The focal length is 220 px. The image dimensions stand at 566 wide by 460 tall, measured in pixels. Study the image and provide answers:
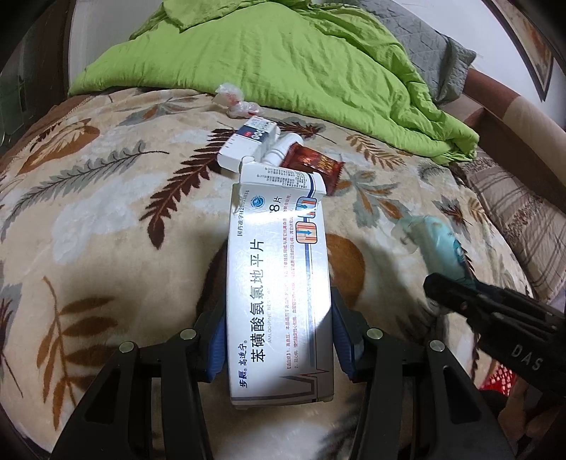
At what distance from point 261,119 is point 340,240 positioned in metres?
0.193

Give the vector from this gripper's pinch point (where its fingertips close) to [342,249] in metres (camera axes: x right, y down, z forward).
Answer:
(0.056, -0.022, 0.063)

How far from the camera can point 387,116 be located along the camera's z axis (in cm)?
53.2

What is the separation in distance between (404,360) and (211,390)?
99mm

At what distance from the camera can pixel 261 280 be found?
9.7 centimetres

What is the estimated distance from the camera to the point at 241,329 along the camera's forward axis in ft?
0.289

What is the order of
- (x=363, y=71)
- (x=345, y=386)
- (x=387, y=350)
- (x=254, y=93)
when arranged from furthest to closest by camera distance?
1. (x=363, y=71)
2. (x=254, y=93)
3. (x=345, y=386)
4. (x=387, y=350)

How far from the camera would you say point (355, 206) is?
0.250 meters

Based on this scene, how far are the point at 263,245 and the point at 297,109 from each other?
433 millimetres

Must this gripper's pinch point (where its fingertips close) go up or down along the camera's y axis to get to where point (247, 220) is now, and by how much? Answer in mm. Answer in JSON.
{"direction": "up", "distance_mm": 42}

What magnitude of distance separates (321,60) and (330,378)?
64.4cm

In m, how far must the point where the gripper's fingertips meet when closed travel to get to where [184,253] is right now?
0.075

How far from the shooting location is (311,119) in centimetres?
42.8

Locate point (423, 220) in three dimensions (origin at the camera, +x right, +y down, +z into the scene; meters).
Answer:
(0.106, -0.011, 0.139)

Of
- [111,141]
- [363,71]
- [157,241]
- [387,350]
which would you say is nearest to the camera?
[387,350]

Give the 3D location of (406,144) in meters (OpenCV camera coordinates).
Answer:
(0.342, -0.250, 0.491)

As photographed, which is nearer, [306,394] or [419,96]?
[306,394]

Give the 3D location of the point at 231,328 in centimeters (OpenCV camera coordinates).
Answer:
(-2.2, 4.0, 8.7)

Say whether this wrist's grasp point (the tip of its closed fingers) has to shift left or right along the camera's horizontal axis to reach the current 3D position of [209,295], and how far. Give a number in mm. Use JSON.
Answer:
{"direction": "left", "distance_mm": 46}

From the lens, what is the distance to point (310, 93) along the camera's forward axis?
1.397 feet

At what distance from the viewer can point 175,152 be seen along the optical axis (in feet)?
0.710

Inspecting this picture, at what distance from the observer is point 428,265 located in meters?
0.130

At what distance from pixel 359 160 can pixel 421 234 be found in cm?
24.8

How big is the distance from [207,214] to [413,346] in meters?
0.173

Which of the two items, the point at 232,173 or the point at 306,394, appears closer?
the point at 306,394

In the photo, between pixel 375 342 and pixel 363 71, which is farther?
pixel 363 71

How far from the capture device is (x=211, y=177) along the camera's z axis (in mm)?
215
